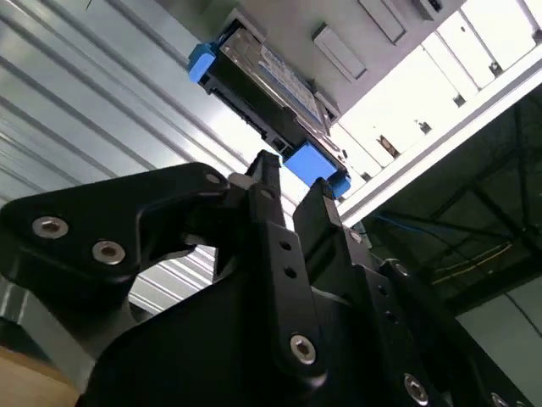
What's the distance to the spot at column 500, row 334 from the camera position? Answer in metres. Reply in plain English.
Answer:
The camera is 1.695 meters from the spot at column 500, row 334.
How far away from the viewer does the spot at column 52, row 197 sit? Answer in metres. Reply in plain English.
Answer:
Close to 0.074 meters.
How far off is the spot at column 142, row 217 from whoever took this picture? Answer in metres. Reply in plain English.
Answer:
It's 0.084 meters away.
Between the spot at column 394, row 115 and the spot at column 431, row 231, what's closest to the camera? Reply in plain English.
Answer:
I'd say the spot at column 394, row 115.
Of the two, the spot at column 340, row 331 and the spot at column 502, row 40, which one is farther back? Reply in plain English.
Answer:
It would be the spot at column 502, row 40.
